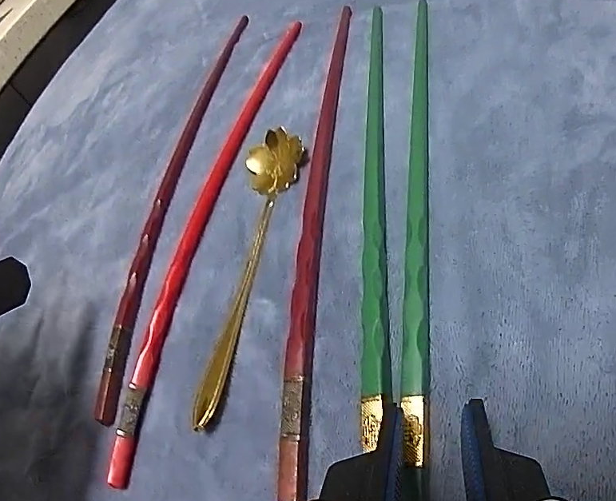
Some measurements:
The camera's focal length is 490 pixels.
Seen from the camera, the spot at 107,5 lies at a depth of 53.9 centimeters.
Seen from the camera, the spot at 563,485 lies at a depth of 10.4 centimeters.
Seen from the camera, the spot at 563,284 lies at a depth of 13.1 centimeters.
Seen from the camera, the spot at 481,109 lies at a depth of 17.8 centimeters.
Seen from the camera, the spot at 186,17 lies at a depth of 33.9 centimeters.
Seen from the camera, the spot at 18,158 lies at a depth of 35.4 centimeters.
